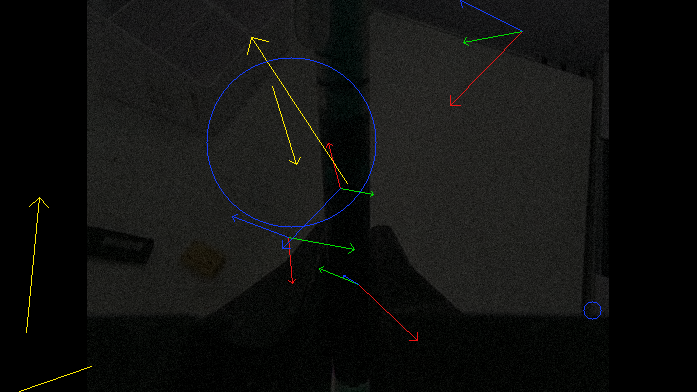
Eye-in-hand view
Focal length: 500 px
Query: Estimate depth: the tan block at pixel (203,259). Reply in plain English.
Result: 44.2 cm.
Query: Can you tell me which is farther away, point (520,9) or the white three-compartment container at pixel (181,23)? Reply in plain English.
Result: point (520,9)
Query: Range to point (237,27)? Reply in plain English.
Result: It's about 53.3 cm away.
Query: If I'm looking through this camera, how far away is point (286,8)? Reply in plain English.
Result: Maybe 59.0 cm.
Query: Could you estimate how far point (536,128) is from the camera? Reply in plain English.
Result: About 61.0 cm.
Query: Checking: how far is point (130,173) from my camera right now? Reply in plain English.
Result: The camera is 50.3 cm from point (130,173).
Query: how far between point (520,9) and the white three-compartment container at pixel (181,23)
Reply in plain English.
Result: 47.2 cm
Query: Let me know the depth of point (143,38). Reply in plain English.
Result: Point (143,38) sits about 51.5 cm away.
